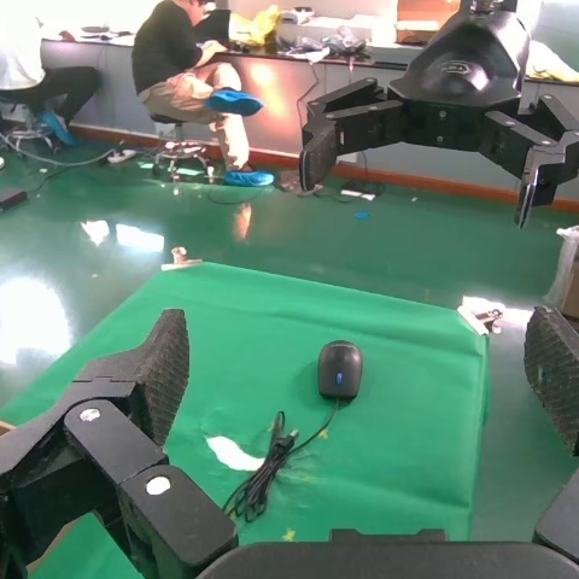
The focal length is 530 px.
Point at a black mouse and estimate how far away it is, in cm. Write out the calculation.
Position in the image: (339, 368)
Opposite edges: (340, 340), (340, 401)
Apparent span = 401 - 340 = 61 px
Physical span: about 8.0 cm
Distance from the camera = focal length * physical span / apparent span = 530 * 8.0 / 61 = 69.5 cm
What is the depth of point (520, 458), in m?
1.655
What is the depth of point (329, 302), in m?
0.883
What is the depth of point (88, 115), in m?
4.061
